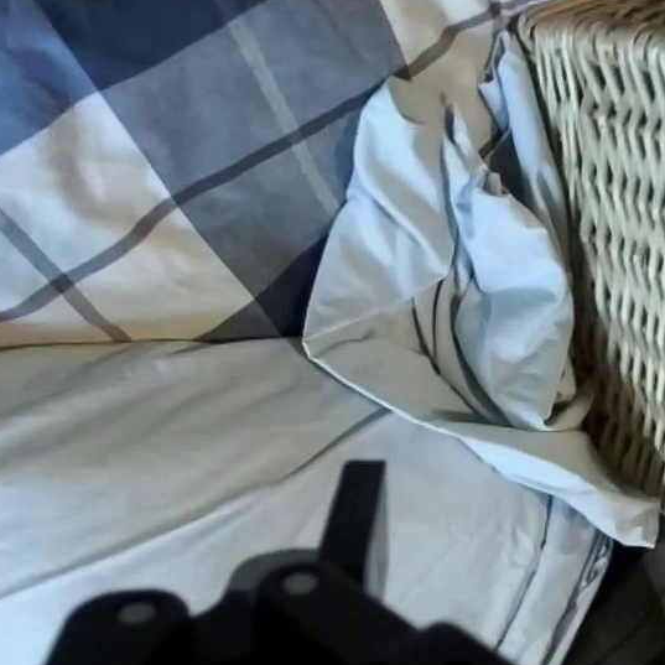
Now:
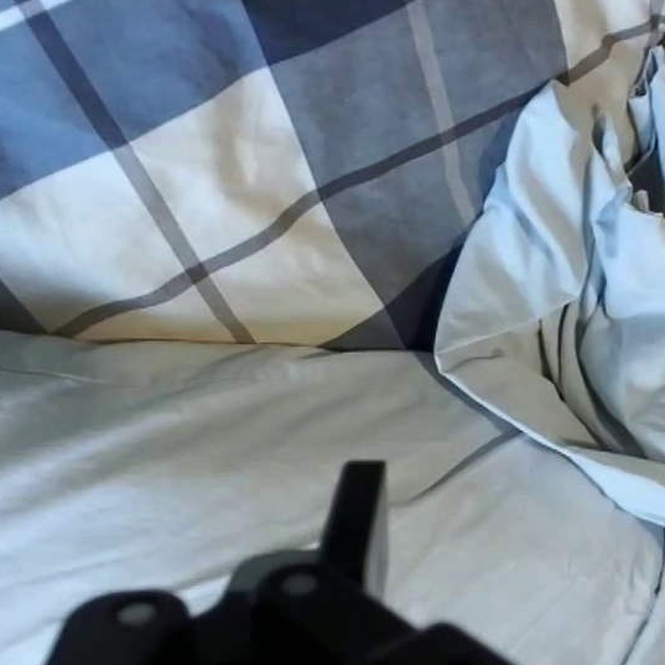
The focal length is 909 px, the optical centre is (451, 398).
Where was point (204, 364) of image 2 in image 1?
[79, 366]
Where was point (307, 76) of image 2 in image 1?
[140, 97]
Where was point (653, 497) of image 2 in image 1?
[520, 462]
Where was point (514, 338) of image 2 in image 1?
[387, 319]
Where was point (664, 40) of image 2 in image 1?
[510, 24]
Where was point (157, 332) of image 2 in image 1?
[35, 338]
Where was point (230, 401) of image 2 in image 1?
[101, 400]
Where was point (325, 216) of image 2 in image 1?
[184, 219]
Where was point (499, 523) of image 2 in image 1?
hidden
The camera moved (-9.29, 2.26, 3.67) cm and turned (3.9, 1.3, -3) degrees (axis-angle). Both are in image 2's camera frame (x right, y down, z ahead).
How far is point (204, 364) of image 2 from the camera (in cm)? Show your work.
Match in image 1: (79, 366)
Lens distortion: small
With the camera's turn undone = (79, 366) rotated by (-3.9, -1.3, 3) degrees = (56, 408)
Disparity in x = 56 - 204 = -148 px
Pixels from centre = 56 - 451 = -395 px
Depth = (focal length · move right - pixels from centre · move ahead) / disparity = (909 · (-9.29) - (-395) · 3.67) / (-148) = (-8444.61 - (-1449.65)) / (-148) = -6994.96 / (-148) = 47.3 cm
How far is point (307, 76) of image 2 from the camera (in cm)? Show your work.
Match in image 1: (140, 97)
Lens distortion: small
With the camera's turn undone = (140, 97) rotated by (-3.9, -1.3, 3) degrees = (138, 146)
Disparity in x = 138 - 307 = -169 px
Pixels from centre = 138 - 451 = -313 px
Depth = (focal length · move right - pixels from centre · move ahead) / disparity = (909 · (-9.29) - (-313) · 3.67) / (-169) = (-8444.61 - (-1148.71)) / (-169) = -7295.9 / (-169) = 43.2 cm
